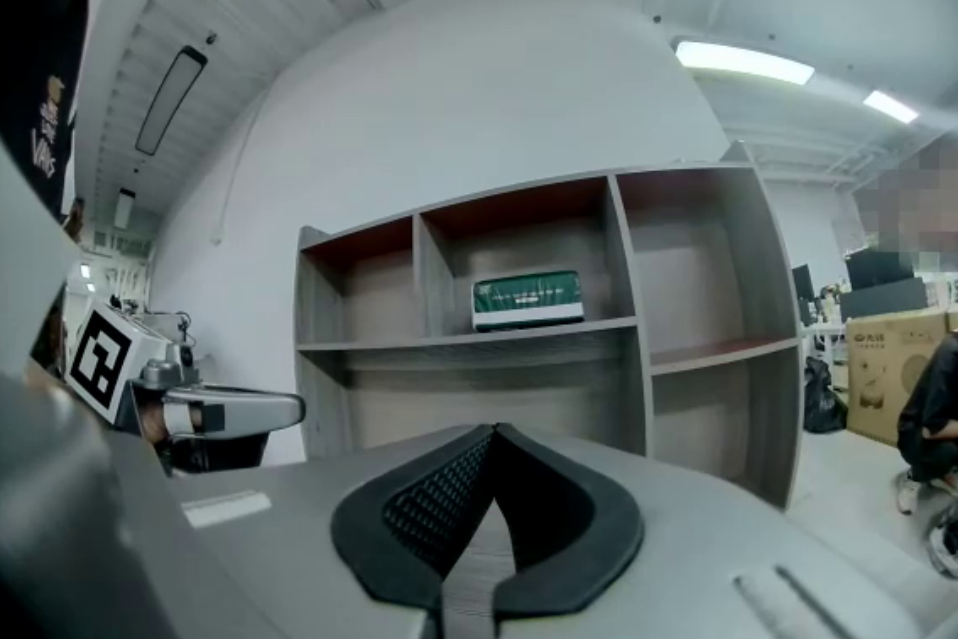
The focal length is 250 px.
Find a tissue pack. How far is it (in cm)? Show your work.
Pixel: (526, 296)
Opposite edges: (471, 307), (581, 295)
Size in the image = √((581 − 471)² + (307 − 295)²) = 111 px
Real size ≈ 16.0 cm
Distance = focal length × real size / size in the image = 250 × 16.0 / 111 = 36.0 cm
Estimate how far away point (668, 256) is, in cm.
41.5
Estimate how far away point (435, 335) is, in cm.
40.4
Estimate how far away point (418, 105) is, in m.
0.609
